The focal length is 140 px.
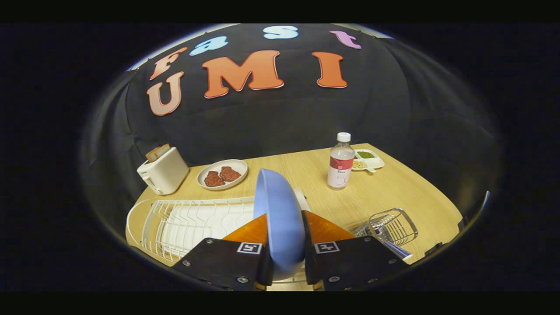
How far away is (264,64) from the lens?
0.417m

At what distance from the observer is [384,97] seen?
1.672ft

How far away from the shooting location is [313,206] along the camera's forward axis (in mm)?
321

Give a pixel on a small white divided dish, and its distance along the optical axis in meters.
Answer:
(368, 159), 0.432 meters

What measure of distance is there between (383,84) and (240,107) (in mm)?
698

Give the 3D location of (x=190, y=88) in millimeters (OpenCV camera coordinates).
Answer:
(-386, -359, 427)

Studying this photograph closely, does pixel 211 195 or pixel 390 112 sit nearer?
pixel 211 195

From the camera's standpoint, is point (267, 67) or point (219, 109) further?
point (219, 109)

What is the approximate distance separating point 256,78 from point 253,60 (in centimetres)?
9.3

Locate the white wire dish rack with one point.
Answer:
[183,222]

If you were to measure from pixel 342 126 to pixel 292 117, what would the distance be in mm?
235

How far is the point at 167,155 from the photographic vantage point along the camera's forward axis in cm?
40.2

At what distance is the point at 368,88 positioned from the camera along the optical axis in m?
0.487

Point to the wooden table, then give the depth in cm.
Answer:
(393,192), 29.5 cm

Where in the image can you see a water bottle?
[341,162]

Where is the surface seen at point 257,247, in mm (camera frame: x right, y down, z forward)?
(-15, 57, 70)

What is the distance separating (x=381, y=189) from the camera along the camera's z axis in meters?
0.320

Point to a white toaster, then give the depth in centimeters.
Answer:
(164, 173), 37.0 centimeters

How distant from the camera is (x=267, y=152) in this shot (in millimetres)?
631

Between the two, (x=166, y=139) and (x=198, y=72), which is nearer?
(x=198, y=72)

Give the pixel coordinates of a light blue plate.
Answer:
(280,218)

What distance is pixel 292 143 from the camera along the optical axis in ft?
2.023

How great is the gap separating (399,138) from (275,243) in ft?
3.015
